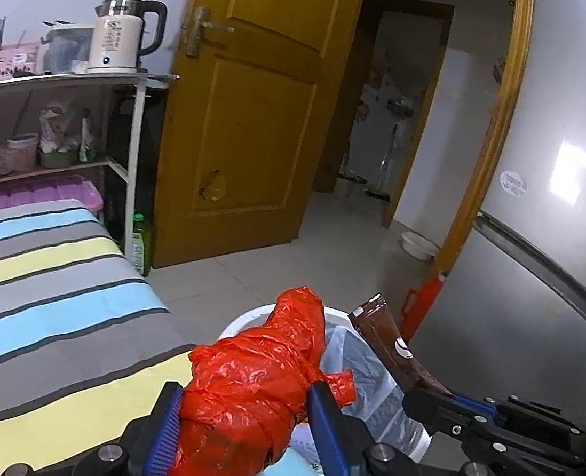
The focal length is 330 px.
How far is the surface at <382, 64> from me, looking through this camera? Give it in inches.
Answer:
Approximately 118.8in
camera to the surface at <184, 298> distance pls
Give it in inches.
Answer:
Approximately 43.6in
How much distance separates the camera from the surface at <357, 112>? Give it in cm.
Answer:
Approximately 307.7cm
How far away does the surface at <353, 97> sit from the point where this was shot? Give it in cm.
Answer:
Approximately 287.8cm
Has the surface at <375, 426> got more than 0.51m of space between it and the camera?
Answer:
No
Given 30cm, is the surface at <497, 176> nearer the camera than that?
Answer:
No
